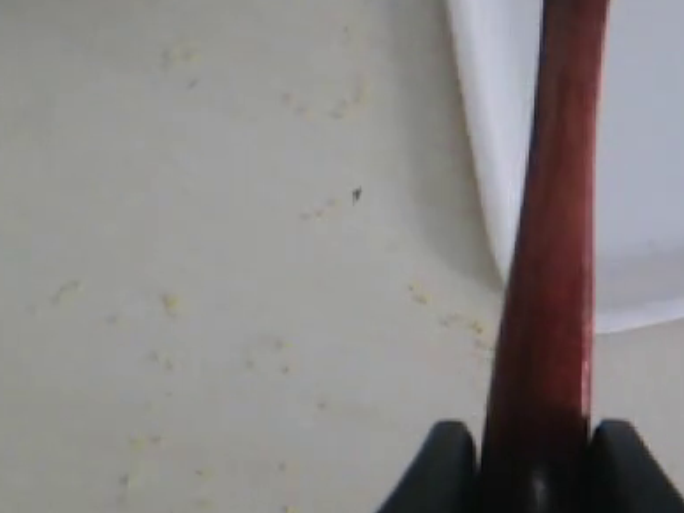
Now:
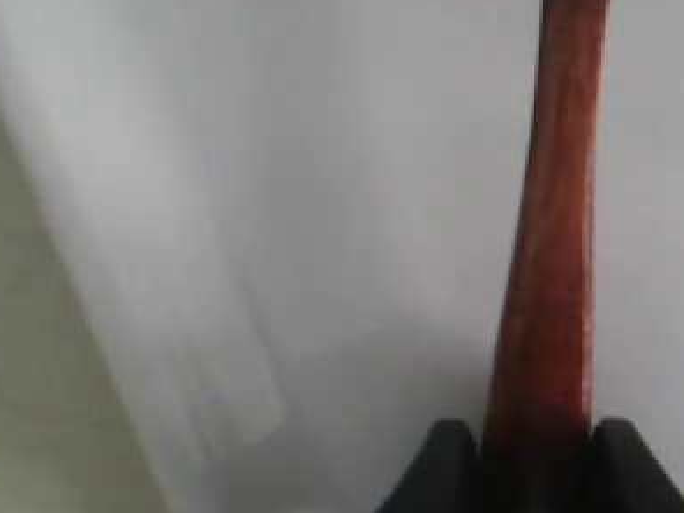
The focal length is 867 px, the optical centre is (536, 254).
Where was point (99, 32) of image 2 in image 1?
out of view
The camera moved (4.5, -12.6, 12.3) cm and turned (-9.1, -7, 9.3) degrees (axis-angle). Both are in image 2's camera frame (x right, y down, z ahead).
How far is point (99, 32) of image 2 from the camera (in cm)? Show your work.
Match in image 1: out of view, so can't triangulate
Depth ≈ 12.2 cm
